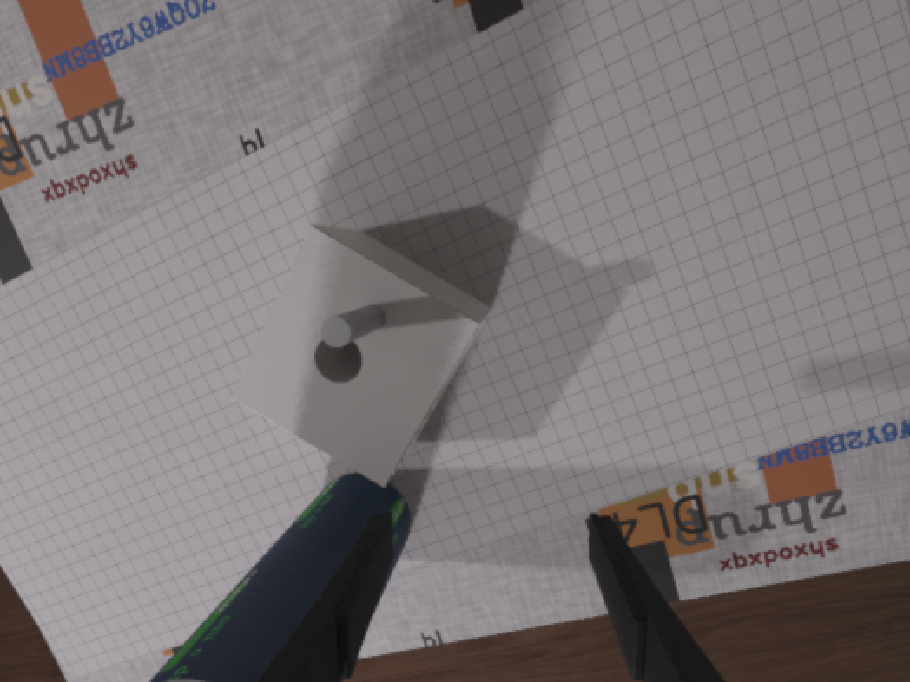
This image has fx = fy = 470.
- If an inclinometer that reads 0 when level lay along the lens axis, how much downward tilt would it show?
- 76°.
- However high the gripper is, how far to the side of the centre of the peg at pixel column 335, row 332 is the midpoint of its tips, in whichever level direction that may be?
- 3 in.
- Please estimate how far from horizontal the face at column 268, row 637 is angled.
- 90°.
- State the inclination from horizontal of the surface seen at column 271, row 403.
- 0°.
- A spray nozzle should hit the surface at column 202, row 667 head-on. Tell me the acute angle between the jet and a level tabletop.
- 0°.
